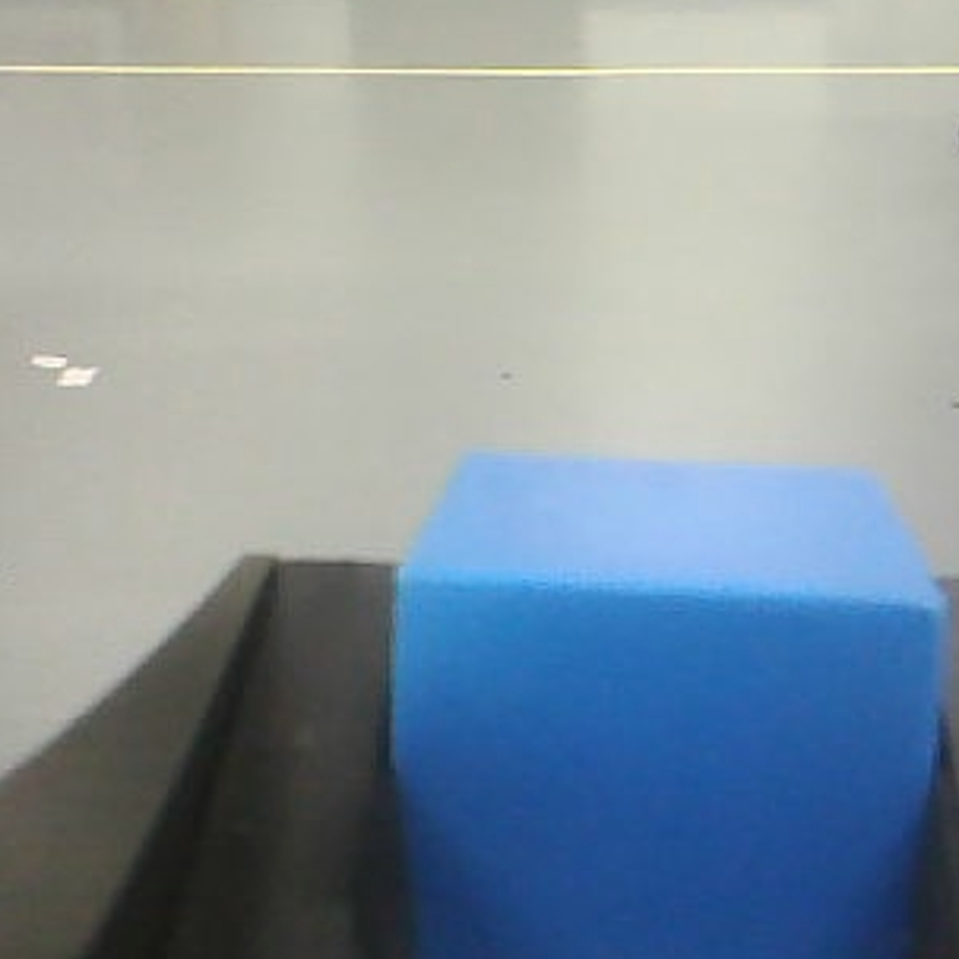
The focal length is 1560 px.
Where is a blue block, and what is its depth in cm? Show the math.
Pixel: (672, 666)
Endpoints: (396, 765), (927, 788)
Size in the image = √((927 - 396)² + (788 - 765)²) = 531 px
True size ≈ 3.3 cm
Depth = focal length × true size / size in the image = 1560 × 3.3 / 531 = 9.7 cm
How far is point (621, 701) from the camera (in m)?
0.095
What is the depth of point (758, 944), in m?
0.100
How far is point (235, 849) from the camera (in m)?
0.089
